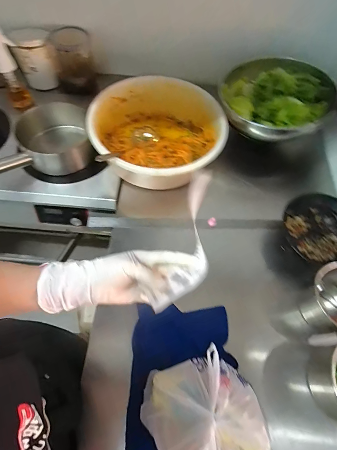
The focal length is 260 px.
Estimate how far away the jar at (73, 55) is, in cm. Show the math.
Edge pixels: (65, 26), (78, 91)
True size ≈ 22.5 cm
Size in pixels = √((78 − 65)² + (91 − 26)²) = 66 px
Distance from the camera = focal length × true size ÷ size in pixels = 260 × 22.5 ÷ 66 = 88.6 cm
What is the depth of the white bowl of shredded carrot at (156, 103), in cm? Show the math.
Edge pixels: (86, 130), (229, 130)
True size ≈ 40.5 cm
Size in pixels = 229 − 86 = 143 px
Distance from the camera = focal length × true size ÷ size in pixels = 260 × 40.5 ÷ 143 = 73.6 cm
